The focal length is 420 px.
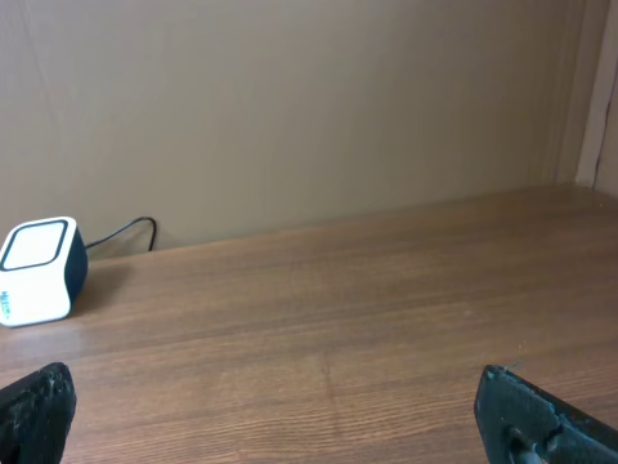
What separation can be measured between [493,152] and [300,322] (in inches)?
17.12

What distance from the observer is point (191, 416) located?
32.7 cm

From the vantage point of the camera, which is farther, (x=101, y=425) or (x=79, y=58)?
(x=79, y=58)

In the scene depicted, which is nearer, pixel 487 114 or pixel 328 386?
pixel 328 386

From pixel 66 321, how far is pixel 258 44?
42.2 cm

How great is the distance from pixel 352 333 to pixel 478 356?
111 millimetres

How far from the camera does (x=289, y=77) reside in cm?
57.0

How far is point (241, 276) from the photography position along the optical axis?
52.5 centimetres

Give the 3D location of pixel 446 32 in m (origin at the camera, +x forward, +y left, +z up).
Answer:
(0.585, -0.187, 0.273)

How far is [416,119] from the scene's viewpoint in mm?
625

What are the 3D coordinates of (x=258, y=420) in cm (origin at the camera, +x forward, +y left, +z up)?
(32.0, 4.0, -14.6)

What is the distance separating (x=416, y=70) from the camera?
0.598m

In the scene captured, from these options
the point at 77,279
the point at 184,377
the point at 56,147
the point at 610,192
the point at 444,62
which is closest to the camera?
the point at 184,377

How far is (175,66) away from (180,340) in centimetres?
35.5

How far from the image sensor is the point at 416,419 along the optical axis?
1.024 ft

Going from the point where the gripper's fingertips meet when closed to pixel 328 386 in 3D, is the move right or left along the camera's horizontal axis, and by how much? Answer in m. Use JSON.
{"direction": "right", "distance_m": 0.024}

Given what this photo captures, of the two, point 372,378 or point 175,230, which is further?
point 175,230

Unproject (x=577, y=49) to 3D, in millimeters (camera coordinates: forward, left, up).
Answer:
(627, -384, 262)

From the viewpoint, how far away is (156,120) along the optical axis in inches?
22.05

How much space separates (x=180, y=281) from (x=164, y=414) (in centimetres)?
21.6

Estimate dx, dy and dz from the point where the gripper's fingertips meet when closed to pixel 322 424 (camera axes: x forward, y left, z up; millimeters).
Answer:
(219, -17, -109)

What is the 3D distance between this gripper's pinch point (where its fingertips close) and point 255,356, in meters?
0.306

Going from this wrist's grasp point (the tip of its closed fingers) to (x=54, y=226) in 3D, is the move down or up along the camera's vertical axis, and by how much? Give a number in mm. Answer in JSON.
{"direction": "up", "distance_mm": 42}

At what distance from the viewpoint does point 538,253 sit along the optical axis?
51.2 centimetres

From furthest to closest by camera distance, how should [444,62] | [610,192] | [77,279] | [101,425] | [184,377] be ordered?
1. [610,192]
2. [444,62]
3. [77,279]
4. [184,377]
5. [101,425]

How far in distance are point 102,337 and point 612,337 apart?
0.486m

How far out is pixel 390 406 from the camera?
324mm
